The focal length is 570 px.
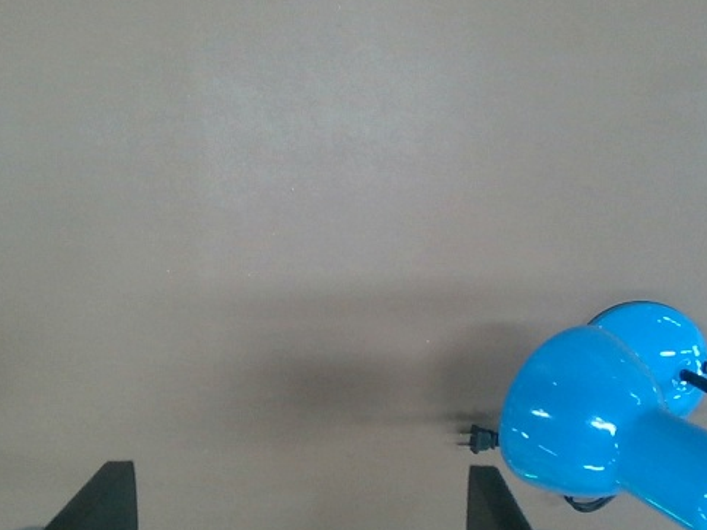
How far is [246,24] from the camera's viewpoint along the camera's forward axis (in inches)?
20.78

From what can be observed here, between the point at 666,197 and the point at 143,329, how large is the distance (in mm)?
534

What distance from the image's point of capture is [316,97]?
0.54 m

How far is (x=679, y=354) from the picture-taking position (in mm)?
559

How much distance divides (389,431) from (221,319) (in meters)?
0.21

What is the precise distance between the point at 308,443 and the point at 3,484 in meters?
0.33

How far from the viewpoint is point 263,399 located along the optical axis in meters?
0.58

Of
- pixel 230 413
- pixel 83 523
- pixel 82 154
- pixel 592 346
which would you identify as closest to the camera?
pixel 83 523

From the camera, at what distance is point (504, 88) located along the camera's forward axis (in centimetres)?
53.9

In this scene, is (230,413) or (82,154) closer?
(82,154)

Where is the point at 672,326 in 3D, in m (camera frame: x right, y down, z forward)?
(0.316, 0.061, 0.560)

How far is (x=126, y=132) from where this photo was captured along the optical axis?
0.54 m

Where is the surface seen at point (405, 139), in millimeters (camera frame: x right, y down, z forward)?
(49, -120, 544)

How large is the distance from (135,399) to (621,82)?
1.880 ft

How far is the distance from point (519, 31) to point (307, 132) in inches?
8.65

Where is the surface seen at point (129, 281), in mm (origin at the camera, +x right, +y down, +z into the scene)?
(-224, 16, 558)

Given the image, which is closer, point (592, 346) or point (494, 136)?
point (592, 346)

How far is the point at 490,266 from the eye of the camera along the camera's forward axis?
0.56 meters

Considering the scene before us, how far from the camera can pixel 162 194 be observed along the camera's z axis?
1.797 feet

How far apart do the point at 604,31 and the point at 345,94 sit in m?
0.25

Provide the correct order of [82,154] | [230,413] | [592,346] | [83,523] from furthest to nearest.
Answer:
1. [230,413]
2. [82,154]
3. [592,346]
4. [83,523]

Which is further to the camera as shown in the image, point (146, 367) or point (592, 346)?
point (146, 367)

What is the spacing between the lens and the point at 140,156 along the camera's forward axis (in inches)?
21.36
